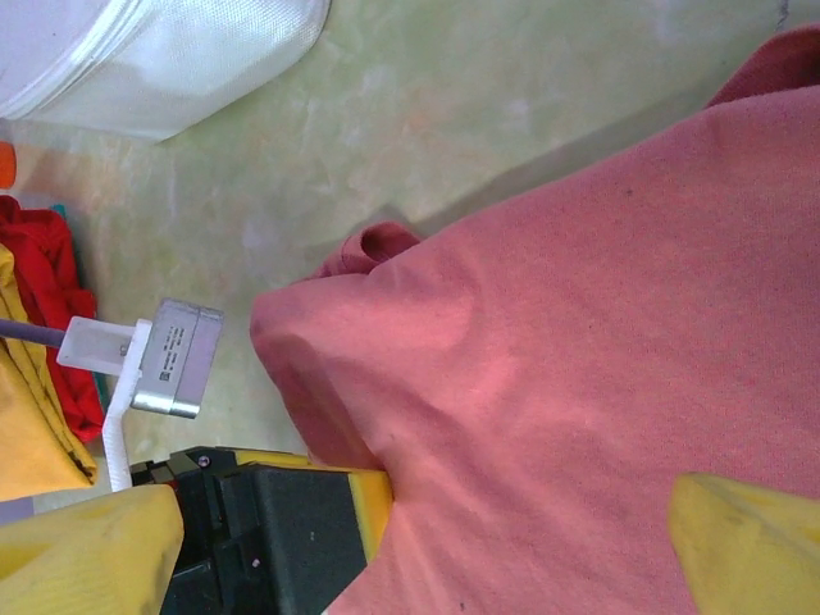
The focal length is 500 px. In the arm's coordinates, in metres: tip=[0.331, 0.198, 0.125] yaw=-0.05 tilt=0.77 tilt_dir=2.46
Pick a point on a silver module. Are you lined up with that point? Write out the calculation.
Silver module: pixel (177, 356)
Spot straight below the gripper: (595, 410)
Offset right in the picture ≈ -0.119 m
Offset up in the picture ≈ 0.021 m
Picture right, in the arm's axes = (cos(yaw), sin(yaw)) = (cos(-0.05), sin(-0.05)) = (0.999, -0.050)
Picture up, in the arm's axes = (-sin(yaw), cos(yaw)) = (0.050, 0.999)
Move = offset right * picture right + offset up * picture up = -0.119 * (0.999, -0.050) + 0.021 * (0.050, 0.999) = (-0.118, 0.027) m
Target = tip + move = (0.331, 0.198) + (-0.118, 0.027) = (0.213, 0.225) m
Distance to move = sqrt((-0.118)^2 + 0.027^2) = 0.121 m
Lined up (within 0.02 m)? 0.121 >= 0.02, so no
